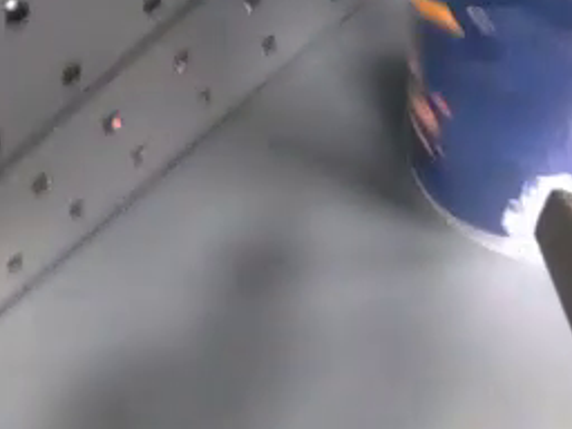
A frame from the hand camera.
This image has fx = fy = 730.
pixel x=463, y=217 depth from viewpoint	19.5 cm.
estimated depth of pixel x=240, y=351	19.9 cm.
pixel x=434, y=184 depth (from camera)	19.2 cm.
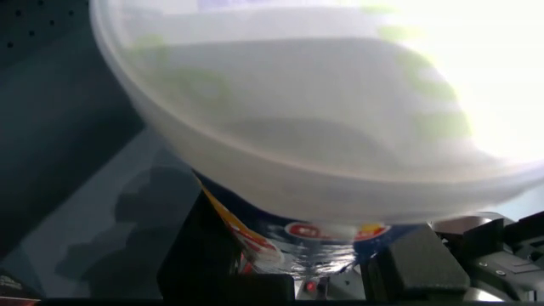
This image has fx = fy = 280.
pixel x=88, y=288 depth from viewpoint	20.1 cm.
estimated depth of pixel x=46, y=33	28.9 cm.
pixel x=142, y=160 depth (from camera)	25.6 cm.
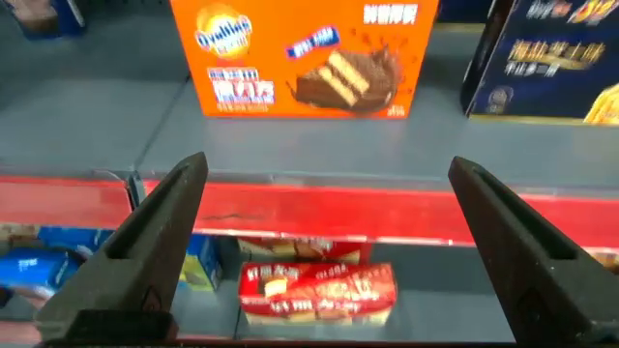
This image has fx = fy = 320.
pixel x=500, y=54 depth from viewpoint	22.4 cm.
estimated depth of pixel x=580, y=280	7.0 cm.
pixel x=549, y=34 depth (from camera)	21.2 cm.
